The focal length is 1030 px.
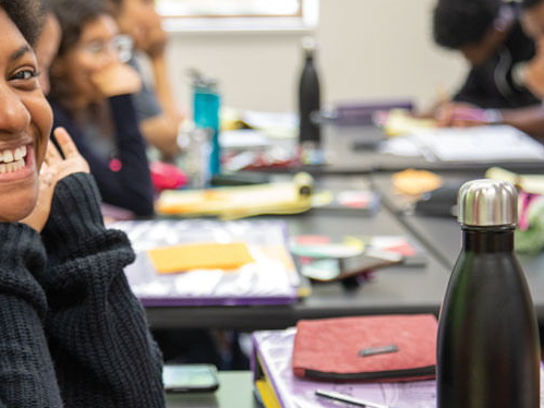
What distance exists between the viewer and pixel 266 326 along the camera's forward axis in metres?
1.55

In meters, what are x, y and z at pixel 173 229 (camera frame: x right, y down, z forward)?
(-0.19, 0.05, 1.98)

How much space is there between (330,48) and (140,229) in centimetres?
389

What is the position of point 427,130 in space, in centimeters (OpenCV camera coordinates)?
(54, -26, 364)

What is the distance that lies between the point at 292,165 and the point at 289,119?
48.5 inches

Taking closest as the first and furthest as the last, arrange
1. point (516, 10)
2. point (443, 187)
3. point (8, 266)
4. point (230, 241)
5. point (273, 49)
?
point (8, 266)
point (230, 241)
point (443, 187)
point (516, 10)
point (273, 49)

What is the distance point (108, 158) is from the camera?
2.55m

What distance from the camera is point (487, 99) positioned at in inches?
177

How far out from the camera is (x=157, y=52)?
3589 millimetres

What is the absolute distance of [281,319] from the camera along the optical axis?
5.07 ft

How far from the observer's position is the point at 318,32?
570cm

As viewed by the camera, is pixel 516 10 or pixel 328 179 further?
pixel 516 10

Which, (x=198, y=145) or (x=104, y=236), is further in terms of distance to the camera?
(x=198, y=145)

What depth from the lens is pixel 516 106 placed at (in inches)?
176

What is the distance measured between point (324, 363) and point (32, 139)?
41 centimetres

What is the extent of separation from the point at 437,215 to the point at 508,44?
2504mm

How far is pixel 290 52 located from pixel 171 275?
4.20 metres

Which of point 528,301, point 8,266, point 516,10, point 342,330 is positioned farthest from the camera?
point 516,10

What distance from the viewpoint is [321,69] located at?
577 centimetres

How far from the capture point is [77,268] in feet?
3.62

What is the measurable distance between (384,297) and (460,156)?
151 centimetres

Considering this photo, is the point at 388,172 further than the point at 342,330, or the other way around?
the point at 388,172

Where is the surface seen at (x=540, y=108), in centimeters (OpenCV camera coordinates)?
(104, -37, 405)
